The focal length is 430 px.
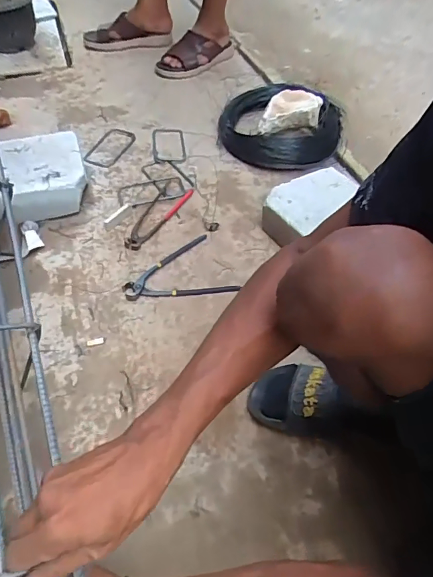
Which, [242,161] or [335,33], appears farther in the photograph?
[335,33]

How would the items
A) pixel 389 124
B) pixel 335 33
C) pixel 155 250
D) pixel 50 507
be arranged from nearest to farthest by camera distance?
pixel 50 507
pixel 155 250
pixel 389 124
pixel 335 33

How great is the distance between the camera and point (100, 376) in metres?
0.69

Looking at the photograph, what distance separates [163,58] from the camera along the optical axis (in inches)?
51.88

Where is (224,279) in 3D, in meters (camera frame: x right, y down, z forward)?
(0.016, -0.015, 0.818)

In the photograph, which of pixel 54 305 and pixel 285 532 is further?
pixel 54 305

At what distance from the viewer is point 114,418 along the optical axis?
0.65 metres

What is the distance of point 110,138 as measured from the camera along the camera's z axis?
110.3cm

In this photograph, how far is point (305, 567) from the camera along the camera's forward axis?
346 millimetres

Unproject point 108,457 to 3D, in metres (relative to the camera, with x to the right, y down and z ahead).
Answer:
(-0.081, 0.128, 0.322)

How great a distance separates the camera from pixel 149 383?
0.69 metres

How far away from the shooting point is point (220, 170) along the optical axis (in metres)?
1.03

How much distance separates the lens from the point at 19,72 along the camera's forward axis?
1319mm

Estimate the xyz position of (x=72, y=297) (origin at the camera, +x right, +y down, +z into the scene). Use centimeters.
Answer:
(-26.0, 1.7, 79.1)

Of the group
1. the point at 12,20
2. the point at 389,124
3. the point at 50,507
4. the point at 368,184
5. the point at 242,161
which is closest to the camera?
the point at 50,507

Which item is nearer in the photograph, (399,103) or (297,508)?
(297,508)

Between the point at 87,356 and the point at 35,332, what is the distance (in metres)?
0.27

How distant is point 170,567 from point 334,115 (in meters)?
1.05

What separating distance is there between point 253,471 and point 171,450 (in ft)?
1.01

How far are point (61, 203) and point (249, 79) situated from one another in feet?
2.23

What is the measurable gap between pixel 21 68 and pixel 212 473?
4.240 feet

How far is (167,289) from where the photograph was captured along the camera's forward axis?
800 mm

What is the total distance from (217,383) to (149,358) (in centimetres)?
37.4
